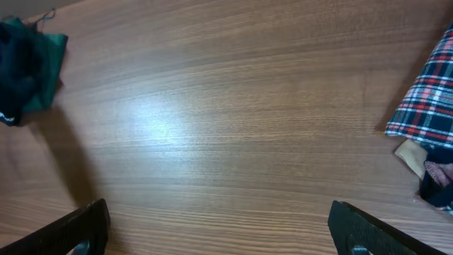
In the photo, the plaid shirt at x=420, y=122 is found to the right of the gripper.
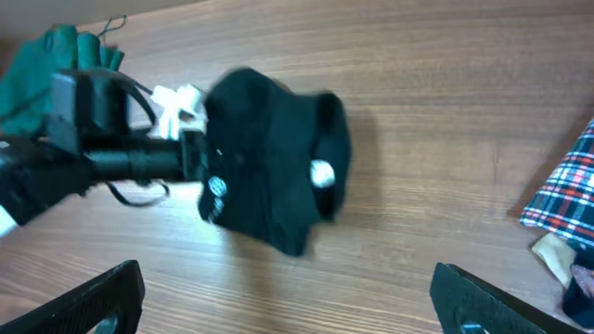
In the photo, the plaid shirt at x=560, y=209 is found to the right of the gripper.
